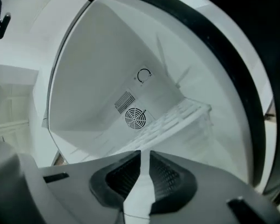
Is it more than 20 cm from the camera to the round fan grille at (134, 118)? Yes
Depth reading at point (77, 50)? 9.8 cm
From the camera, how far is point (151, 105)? 26.7 cm
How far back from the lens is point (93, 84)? 19.8 cm
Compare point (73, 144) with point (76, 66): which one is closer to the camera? Point (76, 66)
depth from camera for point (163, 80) 23.6 cm
